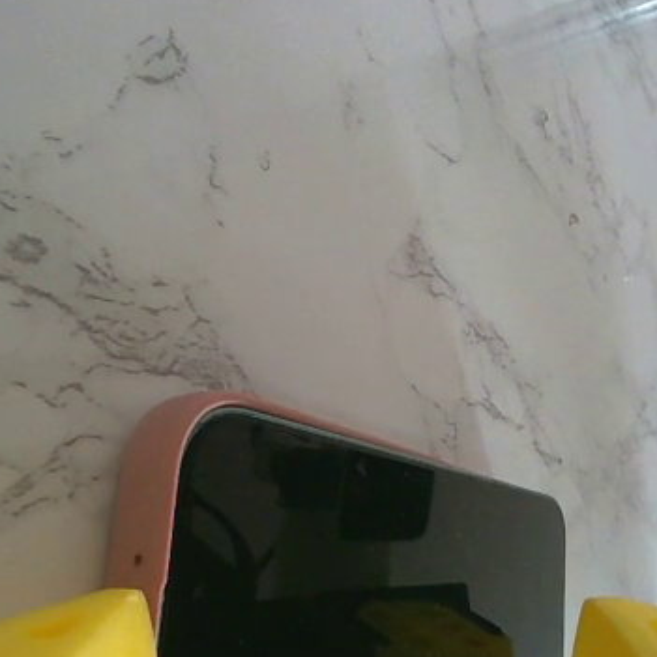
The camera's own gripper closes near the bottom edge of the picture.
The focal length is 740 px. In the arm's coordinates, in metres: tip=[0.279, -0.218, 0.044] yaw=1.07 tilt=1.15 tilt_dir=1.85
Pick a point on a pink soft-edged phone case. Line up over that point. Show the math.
Pink soft-edged phone case: pixel (141, 502)
Where the gripper would land: (233, 620)
Error right in the picture ≈ -0.012 m
Error up in the picture ≈ 0.016 m
Picture right, in the arm's axes = (cos(yaw), sin(yaw)) = (cos(1.07), sin(1.07)) = (0.480, 0.877)
Picture up, in the arm's axes = (-sin(yaw), cos(yaw)) = (-0.877, 0.480)
Move = error right × picture right + error up × picture up = -0.012 × (0.480, 0.877) + 0.016 × (-0.877, 0.480) = (-0.020, -0.003) m
Goal = tip + move = (0.279, -0.218) + (-0.020, -0.003) = (0.259, -0.221) m
Length of the move = √((-0.020)² + (-0.003)²) = 0.02022 m
Lined up before moving (within 0.02 m)? 0.02022 ≥ 0.02, so no
